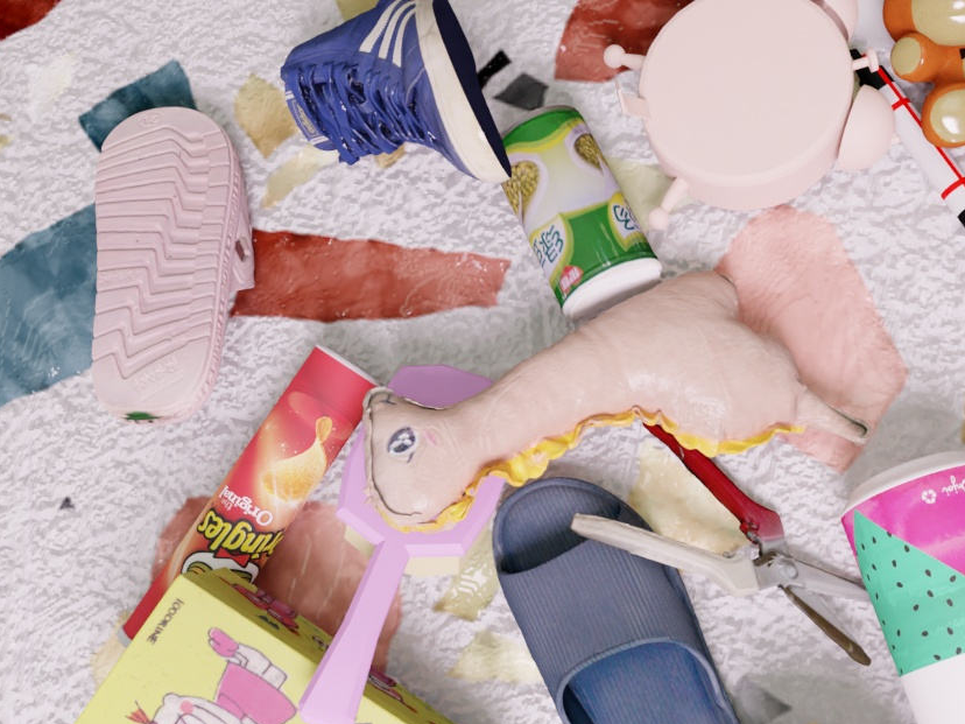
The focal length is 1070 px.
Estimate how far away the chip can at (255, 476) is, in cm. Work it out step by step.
Opposite edges: (328, 350), (128, 640)
Real span across the line of sight ≈ 22.0 cm
Span in pixels = √((328 − 128)² + (640 − 350)²) = 352 px
Distance from the camera = focal length × real span ÷ span in pixels = 1070 × 22.0 ÷ 352 = 66.9 cm
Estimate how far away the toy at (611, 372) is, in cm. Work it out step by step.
Opposite edges: (379, 513), (864, 423)
Real span across the line of sight ≈ 27.9 cm
Span in pixels = √((864 − 379)² + (513 − 423)²) = 493 px
Distance from the camera = focal length × real span ÷ span in pixels = 1070 × 27.9 ÷ 493 = 60.6 cm
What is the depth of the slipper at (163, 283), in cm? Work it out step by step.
Opposite edges: (175, 107), (171, 420)
Real span across the line of sight ≈ 20.5 cm
Span in pixels = √((175 − 171)² + (420 − 107)²) = 313 px
Distance from the camera = focal length × real span ÷ span in pixels = 1070 × 20.5 ÷ 313 = 70.1 cm
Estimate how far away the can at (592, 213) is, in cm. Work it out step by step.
Opposite edges: (527, 117), (619, 302)
Real span across the line of sight ≈ 12.9 cm
Span in pixels = √((619 − 527)² + (302 − 117)²) = 207 px
Distance from the camera = focal length × real span ÷ span in pixels = 1070 × 12.9 ÷ 207 = 66.7 cm
